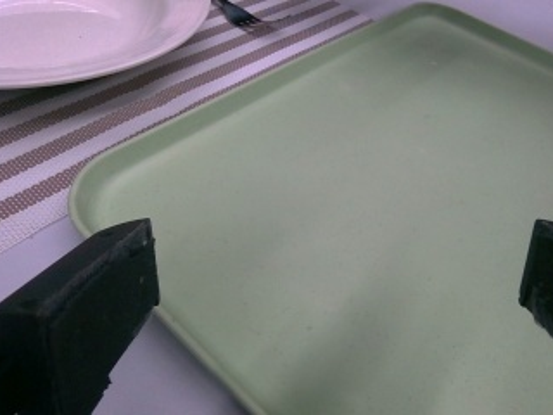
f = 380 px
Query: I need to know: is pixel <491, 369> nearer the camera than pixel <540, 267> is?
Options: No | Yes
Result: No
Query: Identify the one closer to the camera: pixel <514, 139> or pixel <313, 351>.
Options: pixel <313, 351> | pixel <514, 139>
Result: pixel <313, 351>
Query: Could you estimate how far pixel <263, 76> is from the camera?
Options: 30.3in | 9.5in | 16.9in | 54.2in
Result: 9.5in
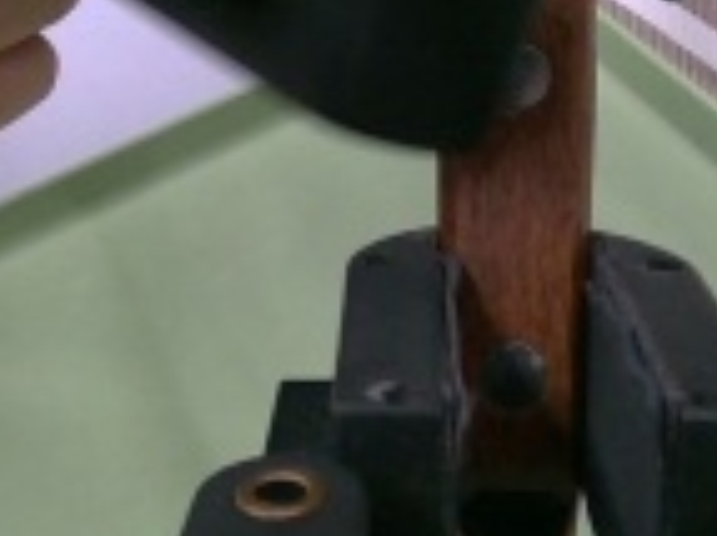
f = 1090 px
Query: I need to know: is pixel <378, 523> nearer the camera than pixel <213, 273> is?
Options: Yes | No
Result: Yes
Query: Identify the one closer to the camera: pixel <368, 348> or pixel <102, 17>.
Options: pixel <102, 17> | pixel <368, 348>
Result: pixel <368, 348>
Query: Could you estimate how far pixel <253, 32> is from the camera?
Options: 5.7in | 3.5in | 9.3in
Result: 3.5in
